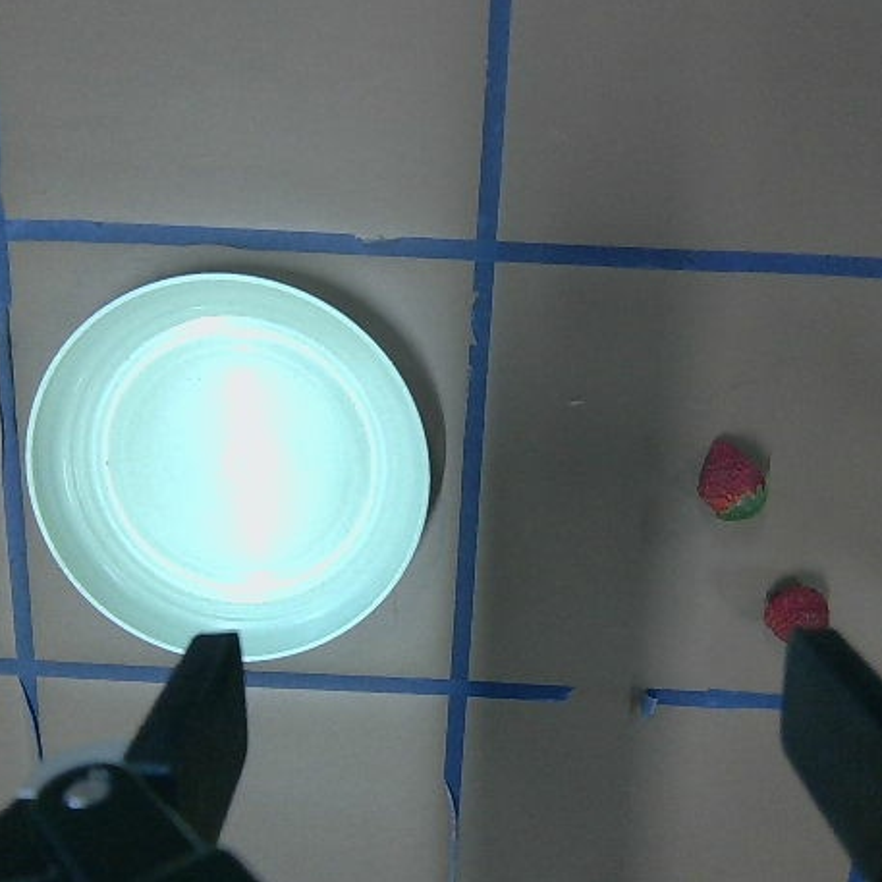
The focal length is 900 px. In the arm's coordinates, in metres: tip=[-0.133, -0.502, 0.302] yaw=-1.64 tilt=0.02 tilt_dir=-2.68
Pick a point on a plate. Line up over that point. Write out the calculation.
Plate: pixel (228, 444)
Where the gripper would land: (479, 382)
Offset right in the image ≈ -0.127 m
Offset up in the image ≈ -0.029 m
Image right, in the arm's axes = (cos(yaw), sin(yaw)) = (cos(-1.64), sin(-1.64)) = (-0.069, -0.998)
Image up, in the arm's axes = (-sin(yaw), cos(yaw)) = (0.998, -0.069)
Move = offset right × image right + offset up × image up = -0.127 × (-0.069, -0.998) + (-0.029) × (0.998, -0.069) = (-0.020, 0.129) m
New position = tip + move = (-0.133, -0.502) + (-0.020, 0.129) = (-0.153, -0.373) m
Length of the move = √((-0.020)² + 0.129²) = 0.131 m
Lined up already (within 0.02 m)? 0.131 ≥ 0.02, so no
